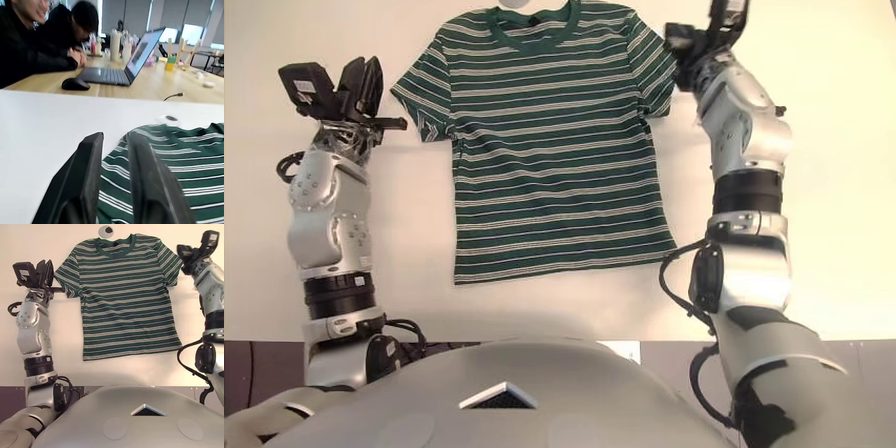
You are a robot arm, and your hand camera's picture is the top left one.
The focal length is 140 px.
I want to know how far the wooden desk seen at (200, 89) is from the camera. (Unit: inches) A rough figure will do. Estimated at 24 inches.
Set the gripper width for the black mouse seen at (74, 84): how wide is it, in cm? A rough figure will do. I'd put it at 4 centimetres.
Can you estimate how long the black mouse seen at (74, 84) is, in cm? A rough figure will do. around 8 centimetres
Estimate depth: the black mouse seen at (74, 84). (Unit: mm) Maybe 459 millimetres.
